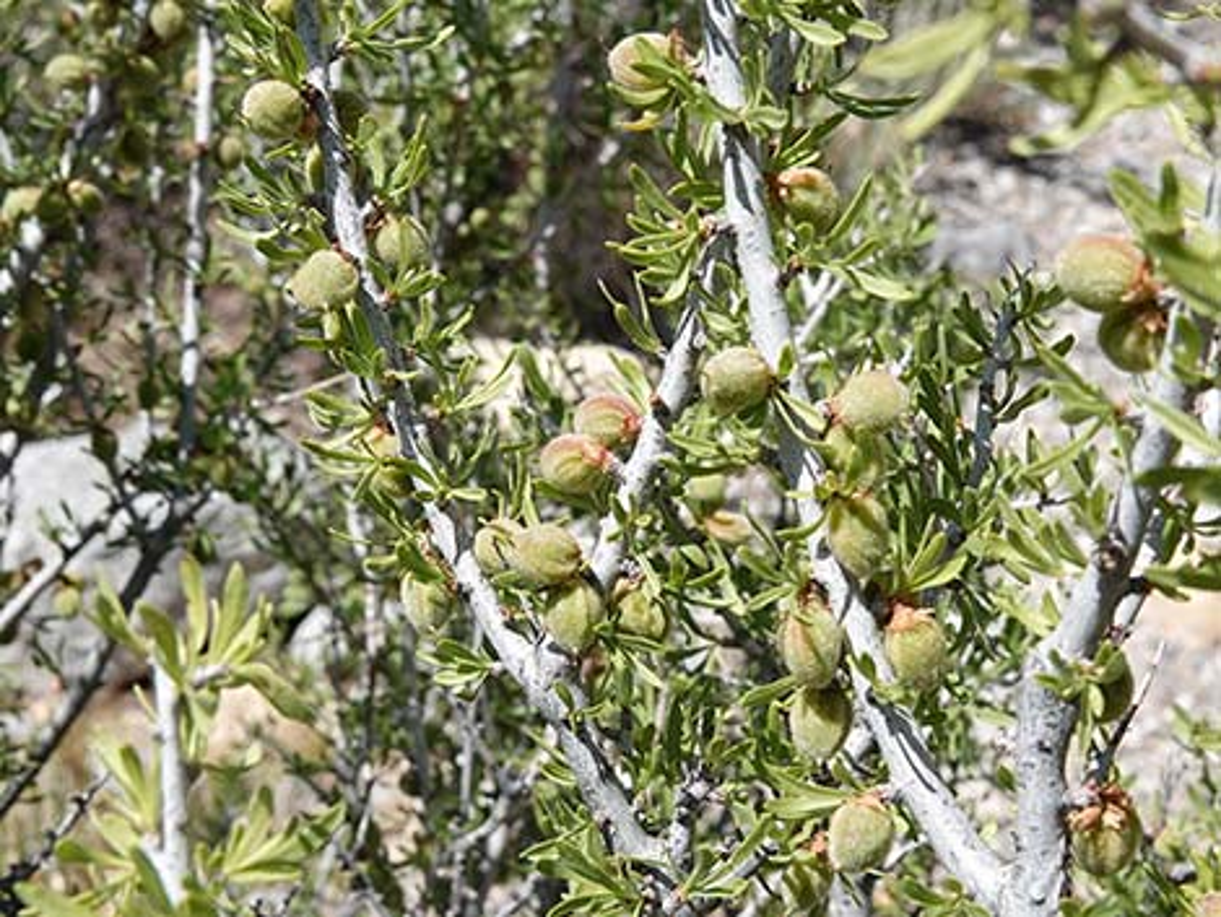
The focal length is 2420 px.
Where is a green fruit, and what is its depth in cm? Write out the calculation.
Position in the image: (1105, 274)
Edges: (1058, 263), (1154, 284)
Span in pixels = √((1154 - 1058)² + (284 - 263)²) = 98 px
True span ≈ 1.3 cm
Depth = focal length × true span / span in pixels = 2420 × 1.3 / 98 = 32.1 cm
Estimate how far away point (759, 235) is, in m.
0.365
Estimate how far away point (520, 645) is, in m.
0.386
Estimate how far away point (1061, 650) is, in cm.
31.7
